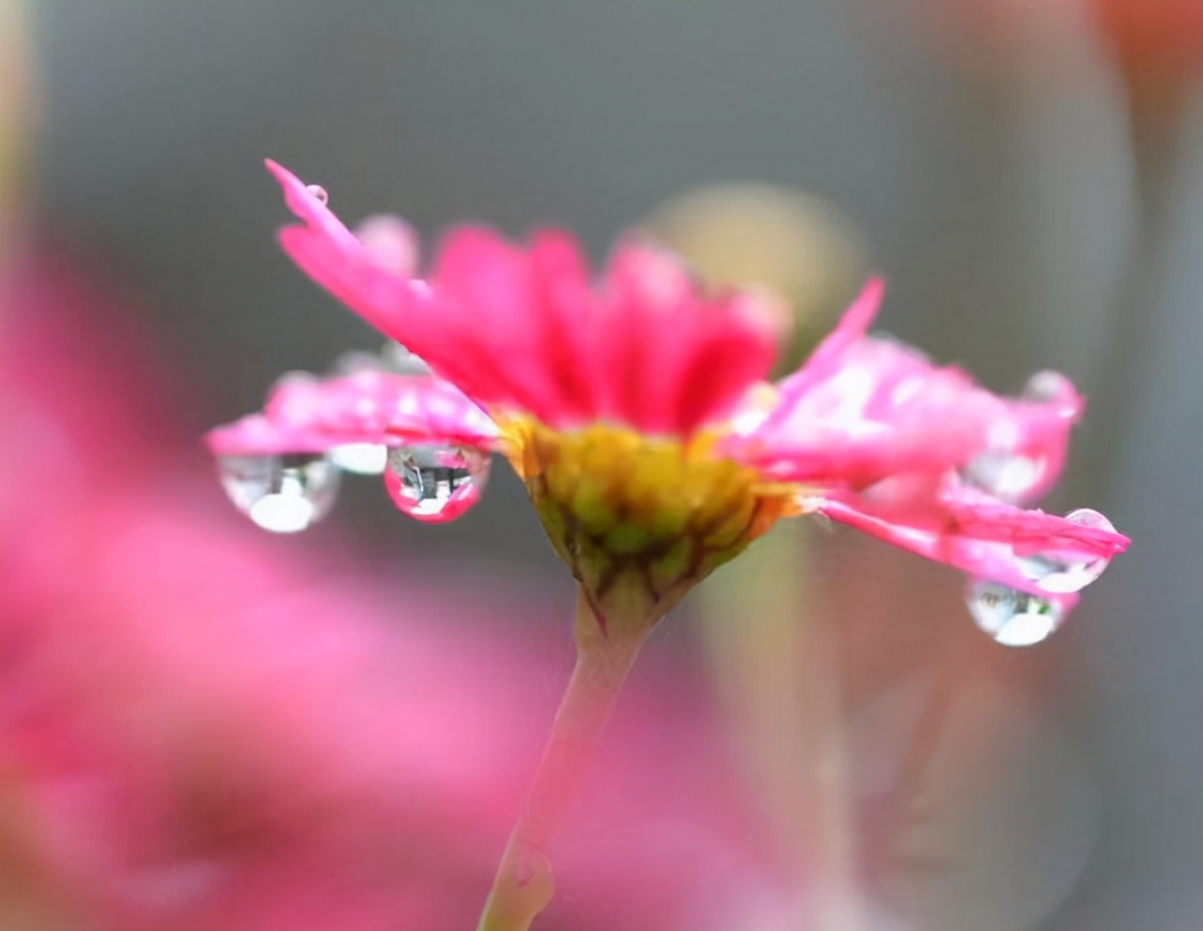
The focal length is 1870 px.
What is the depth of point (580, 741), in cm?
6.0
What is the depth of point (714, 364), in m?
0.050
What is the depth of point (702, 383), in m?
0.051
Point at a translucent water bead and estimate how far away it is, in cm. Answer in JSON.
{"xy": [280, 488], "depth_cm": 7.0}
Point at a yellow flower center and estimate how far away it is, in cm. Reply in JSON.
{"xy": [640, 509], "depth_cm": 6.3}
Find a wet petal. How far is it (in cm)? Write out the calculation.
Pixel: (907, 420)
Edge pixels: (737, 425), (1069, 433)
Apparent size = √((1069 - 737)² + (433 - 425)²) = 332 px
Real size ≈ 1.1 cm
Depth = focal length · real size / apparent size = 1870 · 1.1 / 332 = 6.2 cm
